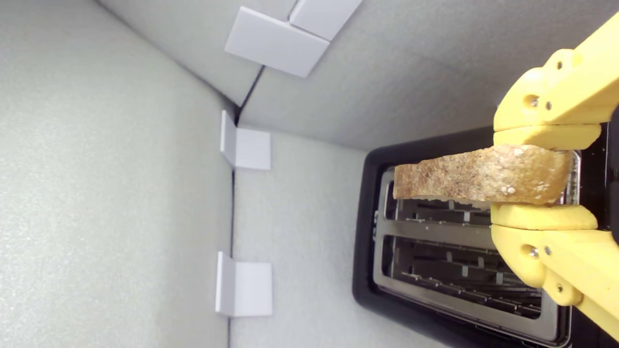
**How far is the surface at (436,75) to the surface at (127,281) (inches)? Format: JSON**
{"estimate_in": 17.8}

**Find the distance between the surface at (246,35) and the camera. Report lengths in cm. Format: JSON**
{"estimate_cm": 41.1}

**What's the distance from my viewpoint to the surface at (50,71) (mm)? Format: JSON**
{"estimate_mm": 316}

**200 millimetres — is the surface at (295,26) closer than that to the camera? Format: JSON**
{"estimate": false}

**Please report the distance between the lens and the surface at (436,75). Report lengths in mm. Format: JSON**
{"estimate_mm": 495}

